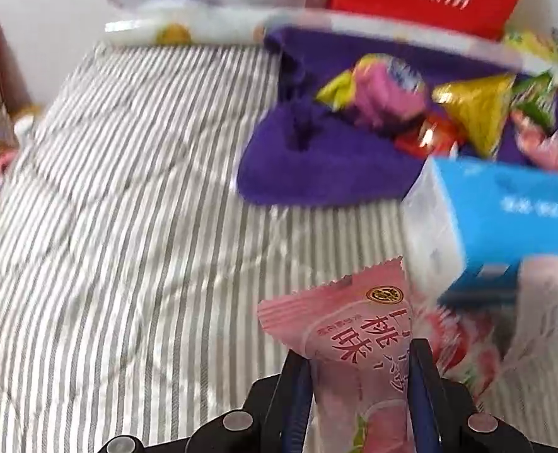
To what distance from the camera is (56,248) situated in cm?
24.3

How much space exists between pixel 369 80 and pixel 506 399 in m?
0.241

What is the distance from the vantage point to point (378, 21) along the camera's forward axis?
0.380 meters

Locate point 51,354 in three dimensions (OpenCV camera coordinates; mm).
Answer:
(-143, 73, 199)

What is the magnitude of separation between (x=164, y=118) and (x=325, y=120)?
0.142m

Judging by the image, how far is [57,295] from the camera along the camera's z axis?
0.223 metres

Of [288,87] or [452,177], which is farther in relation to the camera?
[288,87]

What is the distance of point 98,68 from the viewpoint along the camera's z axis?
37.5 centimetres

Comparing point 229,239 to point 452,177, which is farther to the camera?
point 229,239

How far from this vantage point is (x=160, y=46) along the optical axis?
399 millimetres

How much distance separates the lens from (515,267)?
0.609 feet

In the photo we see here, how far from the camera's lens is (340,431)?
9.3cm

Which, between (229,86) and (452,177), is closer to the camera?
(452,177)

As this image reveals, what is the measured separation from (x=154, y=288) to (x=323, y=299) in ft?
0.500

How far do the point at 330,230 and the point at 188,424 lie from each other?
15.4 centimetres

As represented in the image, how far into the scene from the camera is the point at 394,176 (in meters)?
0.256

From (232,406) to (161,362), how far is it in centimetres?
4.7

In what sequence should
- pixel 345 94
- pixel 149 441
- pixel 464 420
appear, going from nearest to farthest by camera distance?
pixel 464 420 < pixel 149 441 < pixel 345 94

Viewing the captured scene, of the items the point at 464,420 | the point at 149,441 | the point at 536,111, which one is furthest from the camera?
the point at 536,111

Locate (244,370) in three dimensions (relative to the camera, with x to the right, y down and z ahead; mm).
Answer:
(-21, 78, 201)

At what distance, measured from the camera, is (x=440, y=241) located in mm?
214

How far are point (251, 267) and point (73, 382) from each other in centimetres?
13.3

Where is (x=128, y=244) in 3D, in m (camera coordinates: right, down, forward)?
(-0.103, 0.010, 0.249)
